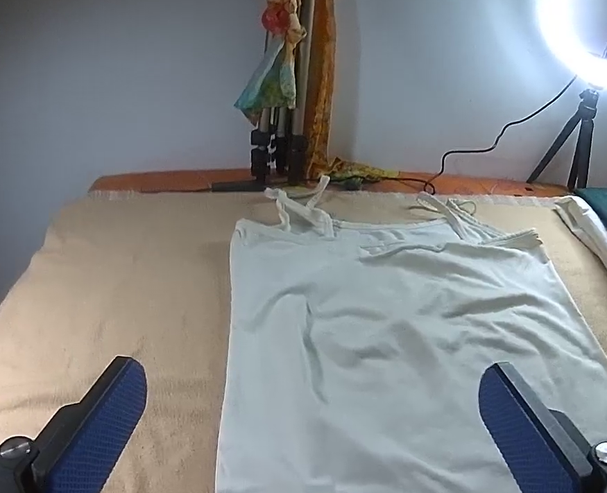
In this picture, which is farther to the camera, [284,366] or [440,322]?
[440,322]

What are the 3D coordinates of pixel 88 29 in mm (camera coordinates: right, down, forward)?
(-310, -309, 498)

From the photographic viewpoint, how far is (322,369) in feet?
1.049

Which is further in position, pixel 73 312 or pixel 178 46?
pixel 178 46

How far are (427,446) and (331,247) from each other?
237 millimetres

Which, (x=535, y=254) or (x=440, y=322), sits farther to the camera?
(x=535, y=254)

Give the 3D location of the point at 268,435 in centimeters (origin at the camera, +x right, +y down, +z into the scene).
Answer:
(-2.3, 12.6, 26.6)

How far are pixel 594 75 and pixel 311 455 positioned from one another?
639 mm

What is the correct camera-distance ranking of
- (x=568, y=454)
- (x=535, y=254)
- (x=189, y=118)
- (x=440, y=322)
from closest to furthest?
(x=568, y=454)
(x=440, y=322)
(x=535, y=254)
(x=189, y=118)

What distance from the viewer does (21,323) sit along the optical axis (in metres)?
0.333

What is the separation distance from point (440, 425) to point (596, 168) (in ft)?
2.256

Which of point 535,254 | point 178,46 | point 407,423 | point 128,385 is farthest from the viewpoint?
point 178,46

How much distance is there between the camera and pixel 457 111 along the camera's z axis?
1.998 ft

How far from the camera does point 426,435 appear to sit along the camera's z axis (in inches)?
10.65

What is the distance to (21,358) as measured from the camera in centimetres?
30.2

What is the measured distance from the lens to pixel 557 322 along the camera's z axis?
0.366m

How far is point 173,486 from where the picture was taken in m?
0.232

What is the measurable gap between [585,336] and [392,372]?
0.210 meters

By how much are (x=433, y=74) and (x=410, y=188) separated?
17.7cm

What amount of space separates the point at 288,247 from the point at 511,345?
24.0cm

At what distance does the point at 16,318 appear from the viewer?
0.337 meters

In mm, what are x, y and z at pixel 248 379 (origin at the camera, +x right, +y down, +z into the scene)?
(-41, 99, 306)

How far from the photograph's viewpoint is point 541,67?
1.848 ft
